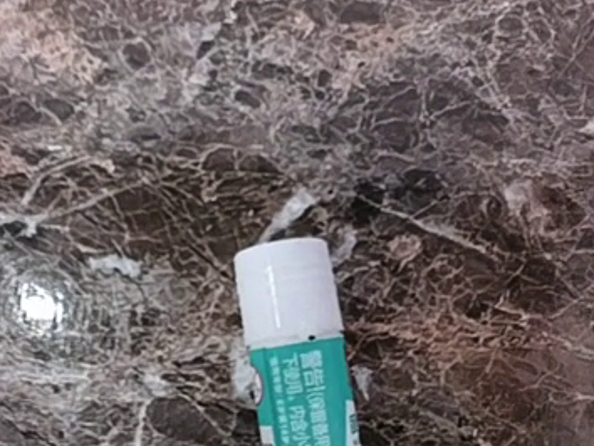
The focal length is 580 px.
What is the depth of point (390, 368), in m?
0.144
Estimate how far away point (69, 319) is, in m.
0.160
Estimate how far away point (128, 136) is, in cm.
16.6
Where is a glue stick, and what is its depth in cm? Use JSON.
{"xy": [291, 312], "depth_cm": 12.7}
